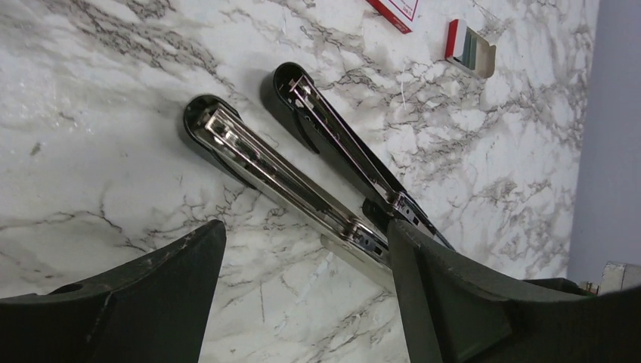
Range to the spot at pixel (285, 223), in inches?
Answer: 9.3
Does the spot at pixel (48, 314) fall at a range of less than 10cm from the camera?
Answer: yes
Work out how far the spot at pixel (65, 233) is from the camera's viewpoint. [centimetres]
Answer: 15.9
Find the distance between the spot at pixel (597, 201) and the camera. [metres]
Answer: 0.661
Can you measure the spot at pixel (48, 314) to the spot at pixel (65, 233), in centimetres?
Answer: 13.6
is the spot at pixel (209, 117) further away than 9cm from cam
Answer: yes
